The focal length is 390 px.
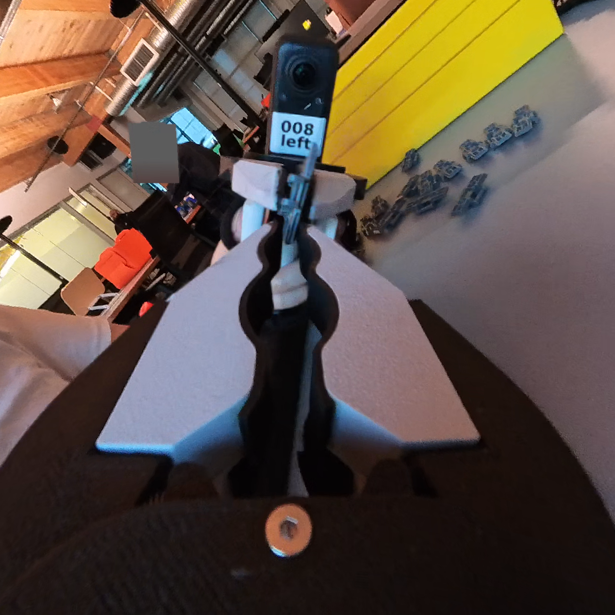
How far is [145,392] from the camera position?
0.074 meters

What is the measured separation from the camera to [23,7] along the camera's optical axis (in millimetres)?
3353

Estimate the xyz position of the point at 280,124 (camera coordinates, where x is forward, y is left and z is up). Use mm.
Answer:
(270, 21, 136)

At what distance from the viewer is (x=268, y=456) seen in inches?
9.17

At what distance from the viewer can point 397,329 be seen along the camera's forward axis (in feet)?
0.291

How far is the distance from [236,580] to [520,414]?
5.3cm

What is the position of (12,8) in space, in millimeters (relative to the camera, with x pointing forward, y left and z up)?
(2616, 2251, 2276)

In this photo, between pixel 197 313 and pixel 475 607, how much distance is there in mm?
70

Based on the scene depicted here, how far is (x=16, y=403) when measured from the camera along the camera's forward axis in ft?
1.004

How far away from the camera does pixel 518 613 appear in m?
0.049

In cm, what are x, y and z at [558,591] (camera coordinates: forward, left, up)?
(5.1, -2.9, -3.2)

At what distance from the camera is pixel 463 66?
340 millimetres

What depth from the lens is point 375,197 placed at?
405mm

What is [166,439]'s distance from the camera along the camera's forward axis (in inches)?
2.66
